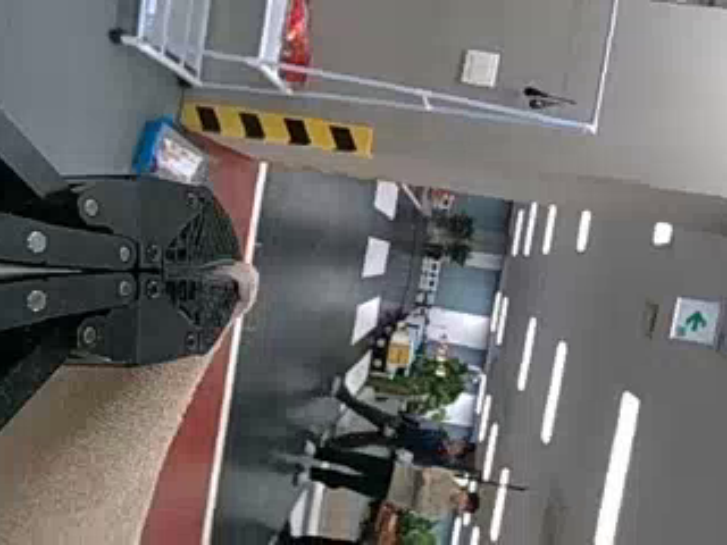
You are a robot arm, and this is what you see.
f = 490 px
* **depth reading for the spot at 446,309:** 15.2 m
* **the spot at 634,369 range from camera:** 3.6 m
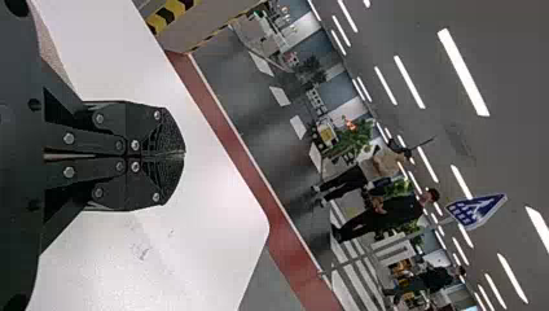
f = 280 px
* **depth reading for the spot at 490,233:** 6.2 m
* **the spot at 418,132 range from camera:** 7.6 m
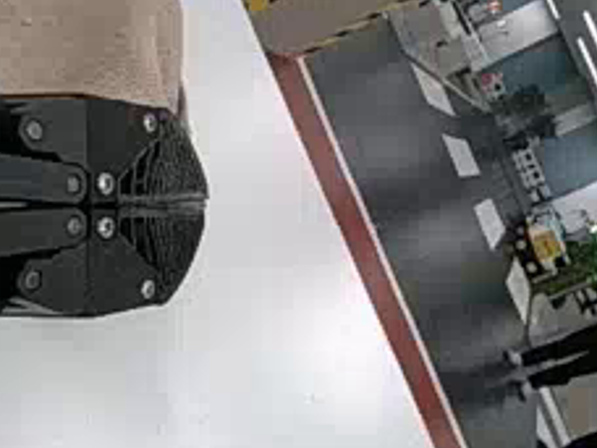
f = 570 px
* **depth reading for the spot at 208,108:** 0.4 m
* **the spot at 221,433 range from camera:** 0.3 m
